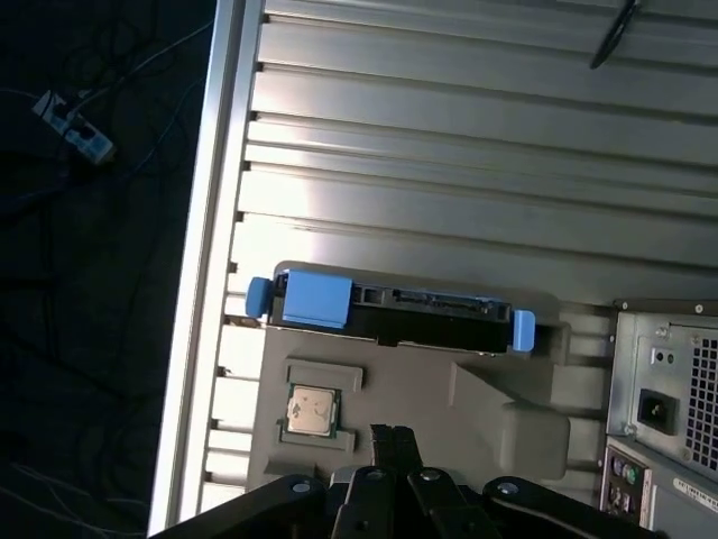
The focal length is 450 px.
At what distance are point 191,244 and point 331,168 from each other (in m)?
0.123

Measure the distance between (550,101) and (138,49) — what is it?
121.3 cm

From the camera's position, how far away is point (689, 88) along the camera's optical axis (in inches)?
13.74

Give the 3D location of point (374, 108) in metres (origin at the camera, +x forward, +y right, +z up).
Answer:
(0.347, 0.012, 0.131)

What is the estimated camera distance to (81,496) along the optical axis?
115.2 centimetres

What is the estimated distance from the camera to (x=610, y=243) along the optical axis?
13.54 inches

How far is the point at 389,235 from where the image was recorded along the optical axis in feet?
1.128

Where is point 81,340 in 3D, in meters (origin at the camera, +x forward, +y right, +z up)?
(1.151, -0.727, -0.171)

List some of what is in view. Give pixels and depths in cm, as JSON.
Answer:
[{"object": "grey fixture tray", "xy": [433, 387], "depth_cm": 33.2}, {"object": "slatted metal table", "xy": [471, 146], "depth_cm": 34.7}, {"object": "bare processor chip", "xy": [311, 411], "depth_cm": 32.1}]

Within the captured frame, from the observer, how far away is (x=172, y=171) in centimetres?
117.6

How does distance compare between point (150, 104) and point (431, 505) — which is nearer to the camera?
point (431, 505)

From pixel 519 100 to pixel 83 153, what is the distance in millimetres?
1187

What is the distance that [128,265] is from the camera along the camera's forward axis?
45.76 inches

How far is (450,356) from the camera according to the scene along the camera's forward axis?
1.093 feet

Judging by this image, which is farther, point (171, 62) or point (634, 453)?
point (171, 62)

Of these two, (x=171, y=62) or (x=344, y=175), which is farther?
(x=171, y=62)

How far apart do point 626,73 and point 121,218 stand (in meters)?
1.173

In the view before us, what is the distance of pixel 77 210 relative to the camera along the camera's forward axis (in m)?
1.162
